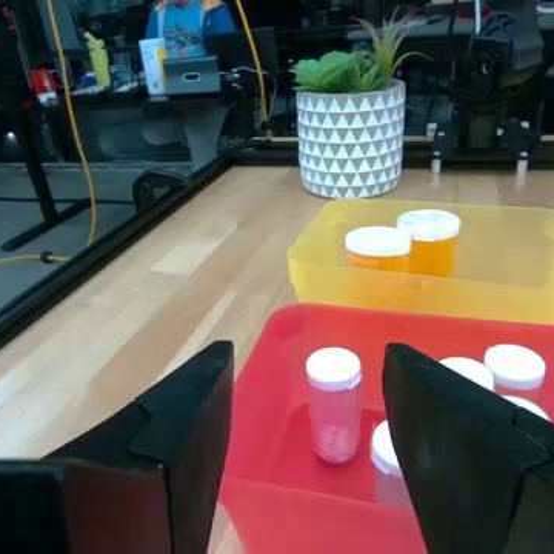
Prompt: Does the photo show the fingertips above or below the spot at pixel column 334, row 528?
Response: In the photo, the fingertips are above the spot at pixel column 334, row 528.

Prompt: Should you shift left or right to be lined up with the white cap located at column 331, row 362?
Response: Looks like right.

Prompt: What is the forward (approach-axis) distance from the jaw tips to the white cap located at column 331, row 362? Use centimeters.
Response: The white cap located at column 331, row 362: 12.2 cm.

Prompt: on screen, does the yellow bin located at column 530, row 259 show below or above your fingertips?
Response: In the picture, the yellow bin located at column 530, row 259 is above the fingertips.

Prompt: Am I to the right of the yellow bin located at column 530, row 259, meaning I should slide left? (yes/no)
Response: no

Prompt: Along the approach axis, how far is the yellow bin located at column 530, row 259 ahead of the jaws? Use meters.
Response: Something like 0.276 m.

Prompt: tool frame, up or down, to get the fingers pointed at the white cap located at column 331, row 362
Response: You'd move down.

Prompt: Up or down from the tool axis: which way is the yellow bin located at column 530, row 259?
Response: It's down in the gripper's frame.

